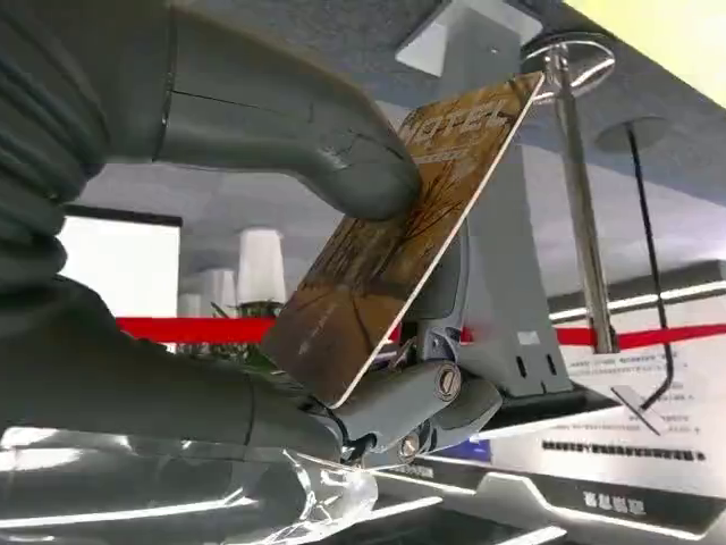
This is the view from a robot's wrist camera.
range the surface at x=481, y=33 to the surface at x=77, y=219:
206 cm
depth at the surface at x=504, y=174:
124 cm
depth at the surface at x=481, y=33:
128 cm
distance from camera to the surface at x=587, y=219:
139 cm
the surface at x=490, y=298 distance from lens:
109 cm
